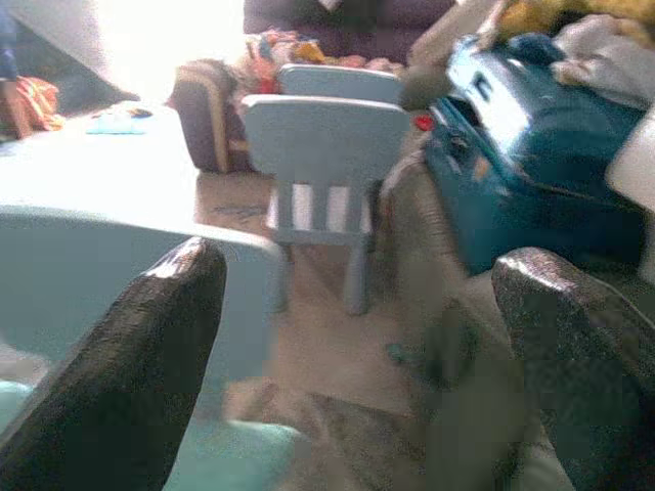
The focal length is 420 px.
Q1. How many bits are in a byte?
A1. Eight bits

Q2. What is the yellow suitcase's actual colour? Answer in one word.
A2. Teal

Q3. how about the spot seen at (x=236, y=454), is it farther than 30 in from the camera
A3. No

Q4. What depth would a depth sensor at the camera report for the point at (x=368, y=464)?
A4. About 34.8 in

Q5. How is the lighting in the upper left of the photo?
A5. It is very bright and washed out there.

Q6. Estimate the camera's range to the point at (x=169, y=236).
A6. About 17.8 in

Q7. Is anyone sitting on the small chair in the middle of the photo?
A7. No, it's empty.

